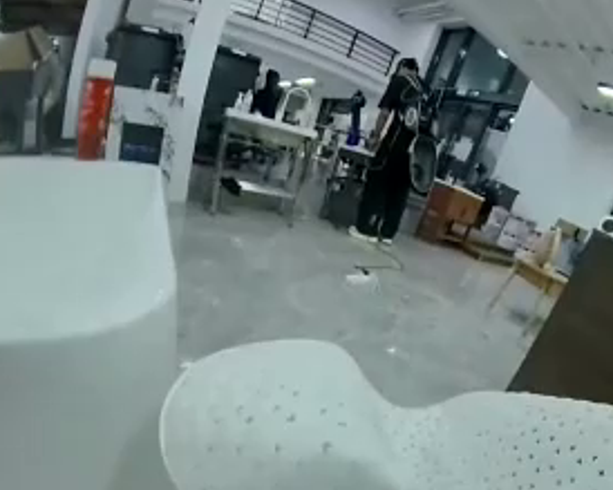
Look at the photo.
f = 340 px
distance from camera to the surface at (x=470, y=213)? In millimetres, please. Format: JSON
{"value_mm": 4160}

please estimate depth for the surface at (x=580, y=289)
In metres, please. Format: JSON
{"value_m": 0.639}

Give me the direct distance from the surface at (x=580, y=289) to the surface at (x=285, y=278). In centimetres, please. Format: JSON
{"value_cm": 147.4}

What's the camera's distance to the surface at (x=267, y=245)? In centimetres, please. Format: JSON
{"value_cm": 238.0}

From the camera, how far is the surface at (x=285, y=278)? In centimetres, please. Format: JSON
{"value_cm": 189.0}

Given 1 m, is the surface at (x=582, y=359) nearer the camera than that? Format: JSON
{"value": true}

